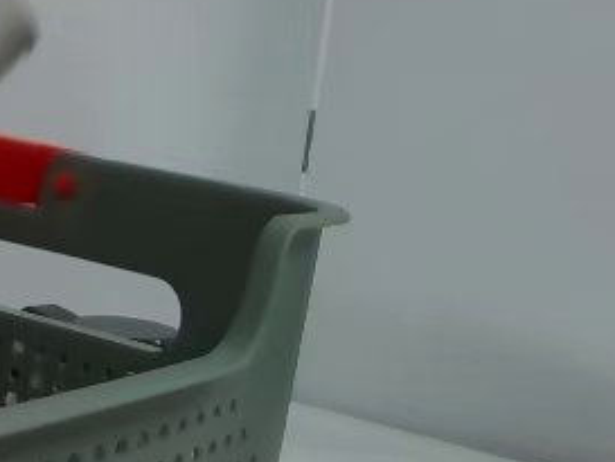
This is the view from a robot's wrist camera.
[INFO] the point at (149, 111) depth value: 77.8 centimeters
[INFO] camera range to the point at (84, 370): 48.7 centimeters
[INFO] viewer distance to the point at (546, 100): 90.4 centimeters
